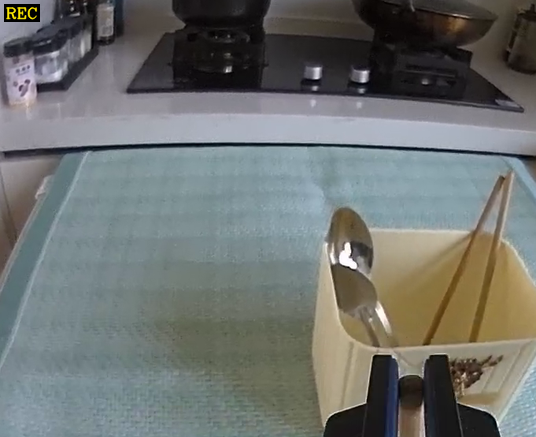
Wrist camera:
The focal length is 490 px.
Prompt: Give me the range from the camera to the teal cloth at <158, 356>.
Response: Approx. 43.5 centimetres.

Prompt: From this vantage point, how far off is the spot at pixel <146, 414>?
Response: Approx. 38.2 centimetres.

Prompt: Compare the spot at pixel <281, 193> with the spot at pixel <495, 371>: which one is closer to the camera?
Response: The spot at pixel <495, 371>.

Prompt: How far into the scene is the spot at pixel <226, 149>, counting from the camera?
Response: Approx. 75.6 centimetres.

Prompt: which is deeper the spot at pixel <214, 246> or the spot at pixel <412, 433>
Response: The spot at pixel <214, 246>.

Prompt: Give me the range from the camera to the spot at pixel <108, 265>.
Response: Approx. 53.7 centimetres.

